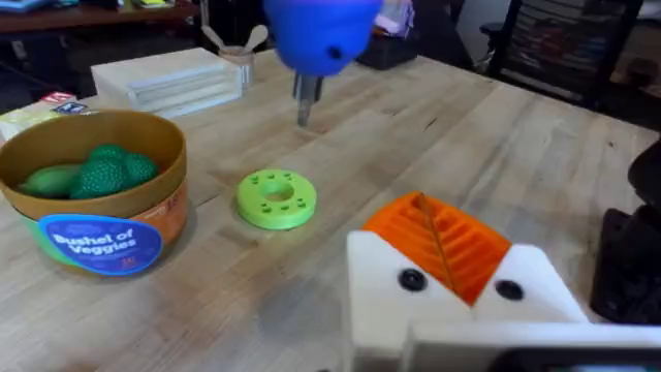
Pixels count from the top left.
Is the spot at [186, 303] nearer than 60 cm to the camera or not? Yes
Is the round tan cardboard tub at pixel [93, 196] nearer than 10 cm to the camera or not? No
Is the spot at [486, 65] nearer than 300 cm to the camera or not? Yes
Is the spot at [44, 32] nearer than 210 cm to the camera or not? Yes
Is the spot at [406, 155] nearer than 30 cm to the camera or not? No
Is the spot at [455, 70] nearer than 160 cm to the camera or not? Yes
